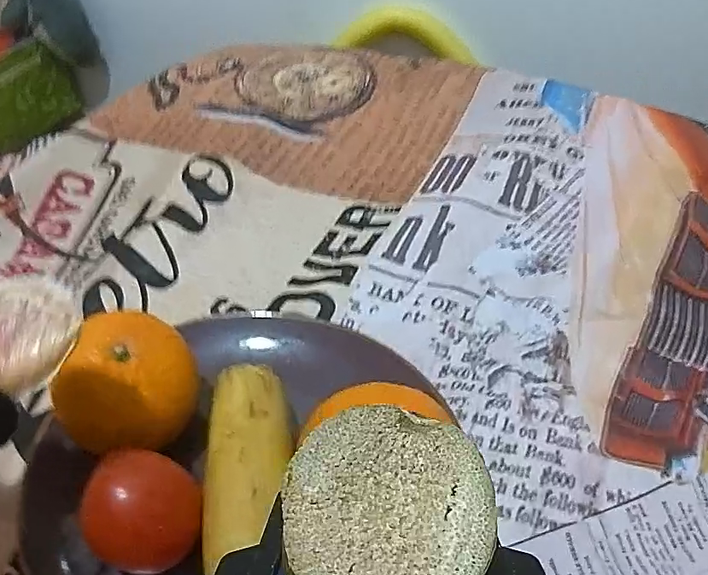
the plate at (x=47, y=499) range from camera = 186 millimeters
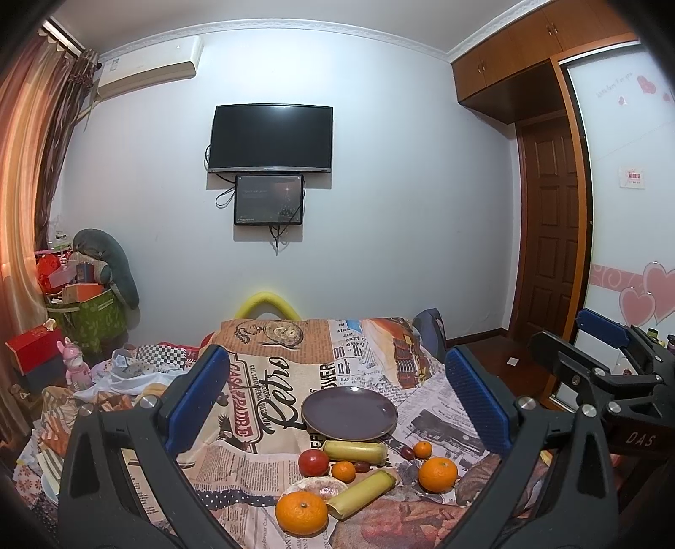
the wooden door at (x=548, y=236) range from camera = 1582 millimeters
